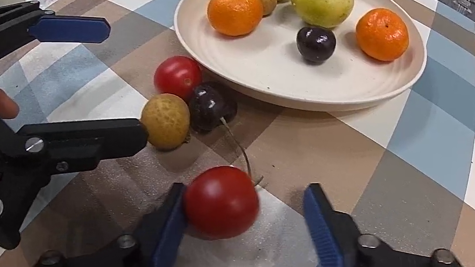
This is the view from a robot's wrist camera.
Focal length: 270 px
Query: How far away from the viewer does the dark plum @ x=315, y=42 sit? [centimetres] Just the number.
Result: 18.7
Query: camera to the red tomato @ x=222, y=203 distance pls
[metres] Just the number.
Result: 0.109
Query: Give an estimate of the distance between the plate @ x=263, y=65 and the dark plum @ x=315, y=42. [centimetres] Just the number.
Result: 4.3
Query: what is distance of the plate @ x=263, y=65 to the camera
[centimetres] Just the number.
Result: 20.2
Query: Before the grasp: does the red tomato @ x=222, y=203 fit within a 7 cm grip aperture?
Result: yes
